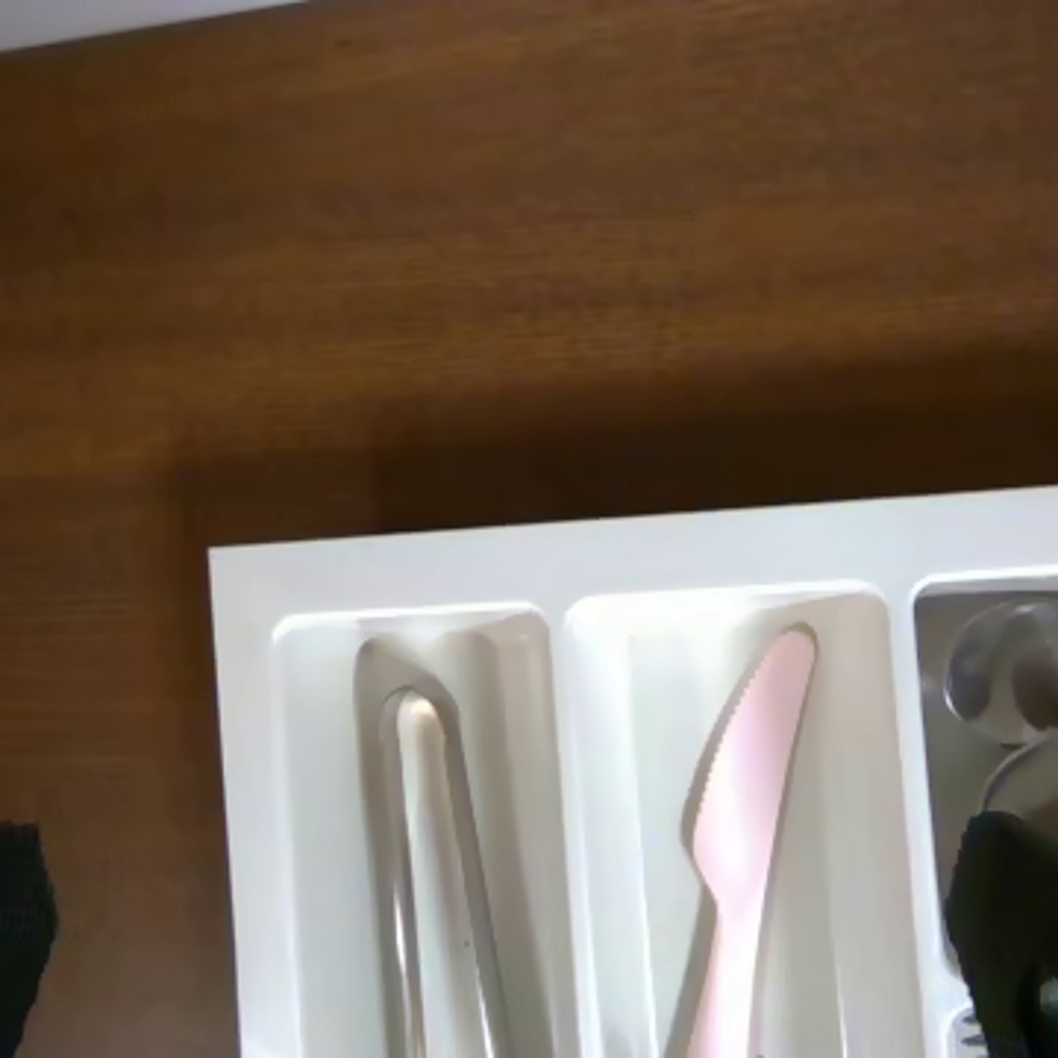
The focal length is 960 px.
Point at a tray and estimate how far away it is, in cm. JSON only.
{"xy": [586, 627], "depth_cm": 25.6}
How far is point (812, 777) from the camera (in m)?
0.273
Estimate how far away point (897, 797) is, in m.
0.231
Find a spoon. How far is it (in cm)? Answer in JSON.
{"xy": [1050, 665], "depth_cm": 25.5}
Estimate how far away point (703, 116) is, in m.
0.291
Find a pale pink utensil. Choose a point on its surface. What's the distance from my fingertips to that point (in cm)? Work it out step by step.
Where the fingertips would meet: at (498, 868), depth ~ 9.5 cm
Pale pink utensil: at (745, 792), depth ~ 27.6 cm
Ahead = object depth - fingertip depth = 27.6 - 9.5 = 18.1 cm
Right of the fingertips ~ 7.0 cm
Down from the fingertips ~ 4.2 cm
Distance = sqrt(ahead**2 + right**2 + down**2) = sqrt(18.1**2 + 7.0**2 + 4.2**2) = 19.9 cm
